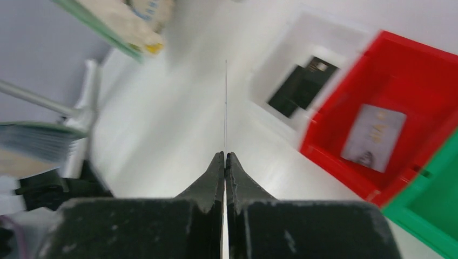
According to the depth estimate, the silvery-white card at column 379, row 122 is 321 mm from the camera.
